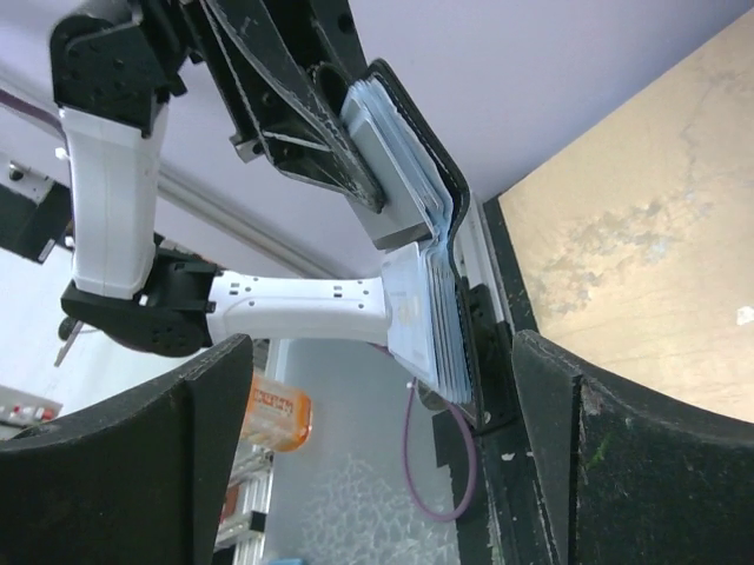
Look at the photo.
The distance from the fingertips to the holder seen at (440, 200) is 6.4 centimetres.
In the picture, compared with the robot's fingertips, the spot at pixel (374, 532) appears lower.
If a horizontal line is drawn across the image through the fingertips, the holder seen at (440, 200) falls above it.
